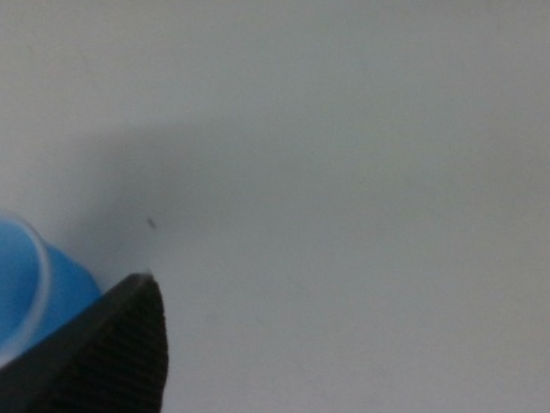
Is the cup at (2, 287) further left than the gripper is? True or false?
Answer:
true
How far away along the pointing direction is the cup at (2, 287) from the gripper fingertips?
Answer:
around 207 millimeters
